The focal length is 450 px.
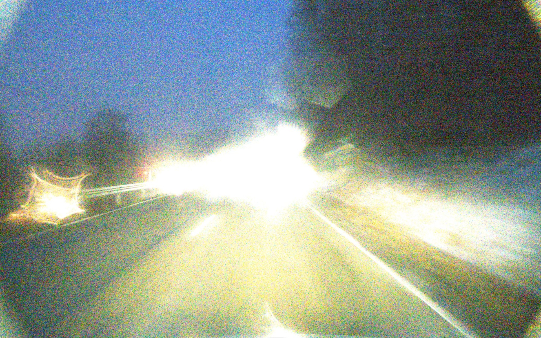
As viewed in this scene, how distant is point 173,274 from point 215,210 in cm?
959

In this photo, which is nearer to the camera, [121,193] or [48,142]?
[121,193]

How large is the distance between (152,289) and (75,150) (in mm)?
40527

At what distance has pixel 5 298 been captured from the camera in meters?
5.38

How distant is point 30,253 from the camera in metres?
8.03

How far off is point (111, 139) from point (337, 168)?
41338 millimetres

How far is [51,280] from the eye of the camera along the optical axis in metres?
6.16

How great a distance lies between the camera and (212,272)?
6728 mm

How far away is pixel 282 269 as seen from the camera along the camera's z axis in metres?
6.89

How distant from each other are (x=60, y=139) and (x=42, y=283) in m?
38.8

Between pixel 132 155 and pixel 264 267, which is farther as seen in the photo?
pixel 132 155

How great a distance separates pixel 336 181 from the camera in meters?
34.7

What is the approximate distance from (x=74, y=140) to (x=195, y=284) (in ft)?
129

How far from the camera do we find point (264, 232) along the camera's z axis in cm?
1065

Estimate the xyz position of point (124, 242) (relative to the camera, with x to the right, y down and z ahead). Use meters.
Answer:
(-3.09, 1.48, 9.35)

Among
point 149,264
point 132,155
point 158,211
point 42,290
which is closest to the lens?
point 42,290

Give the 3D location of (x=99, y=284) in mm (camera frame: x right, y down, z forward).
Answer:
(-2350, 1510, 6073)

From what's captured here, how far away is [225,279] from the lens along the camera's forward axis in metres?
6.46

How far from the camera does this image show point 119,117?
65.4 metres

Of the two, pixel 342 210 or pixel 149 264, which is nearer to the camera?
pixel 149 264

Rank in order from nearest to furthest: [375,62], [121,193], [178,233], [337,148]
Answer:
[178,233], [121,193], [375,62], [337,148]

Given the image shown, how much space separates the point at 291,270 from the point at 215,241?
2849mm

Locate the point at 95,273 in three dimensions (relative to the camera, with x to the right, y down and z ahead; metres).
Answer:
(-2.66, 1.50, 6.71)
